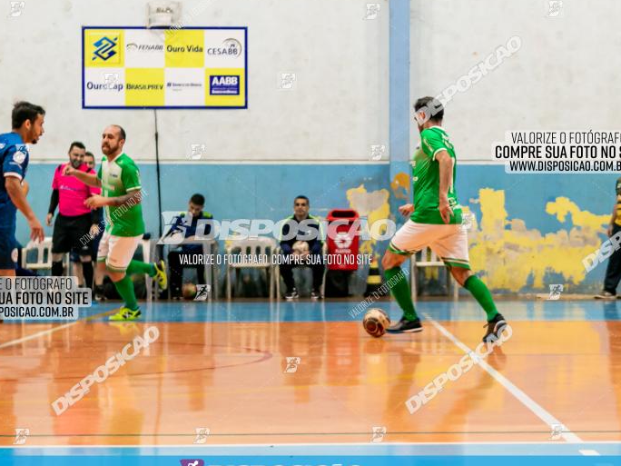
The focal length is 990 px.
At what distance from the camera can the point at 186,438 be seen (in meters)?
5.02

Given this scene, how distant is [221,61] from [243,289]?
3.93m

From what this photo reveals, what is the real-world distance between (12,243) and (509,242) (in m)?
10.4

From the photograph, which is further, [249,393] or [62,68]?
[62,68]

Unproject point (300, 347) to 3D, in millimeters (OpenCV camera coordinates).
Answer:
(-98, 1077, 9284)

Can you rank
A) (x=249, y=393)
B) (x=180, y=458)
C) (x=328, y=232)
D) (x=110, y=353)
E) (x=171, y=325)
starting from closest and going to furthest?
(x=180, y=458) → (x=249, y=393) → (x=110, y=353) → (x=171, y=325) → (x=328, y=232)

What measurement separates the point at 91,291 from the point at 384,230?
201 inches

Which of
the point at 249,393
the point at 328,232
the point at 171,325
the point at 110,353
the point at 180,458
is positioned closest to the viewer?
the point at 180,458

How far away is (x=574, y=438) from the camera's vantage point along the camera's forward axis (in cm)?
503

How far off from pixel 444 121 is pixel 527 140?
1513mm

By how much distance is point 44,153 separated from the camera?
55.4ft

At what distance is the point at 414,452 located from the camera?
466 cm

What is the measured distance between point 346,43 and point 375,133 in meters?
1.65

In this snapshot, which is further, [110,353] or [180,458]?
[110,353]

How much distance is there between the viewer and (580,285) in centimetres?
1733

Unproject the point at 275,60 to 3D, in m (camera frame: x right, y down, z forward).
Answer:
(-0.60, -2.97, 17.05)

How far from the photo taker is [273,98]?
17052 mm

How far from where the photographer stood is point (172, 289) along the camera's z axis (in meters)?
16.1

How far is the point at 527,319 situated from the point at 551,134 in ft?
18.9

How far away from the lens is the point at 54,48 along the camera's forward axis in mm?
16832

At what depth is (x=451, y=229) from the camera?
9286 mm

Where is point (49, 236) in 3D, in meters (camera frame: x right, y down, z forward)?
(-4.52, 0.06, 16.99)

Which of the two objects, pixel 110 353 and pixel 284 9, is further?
pixel 284 9
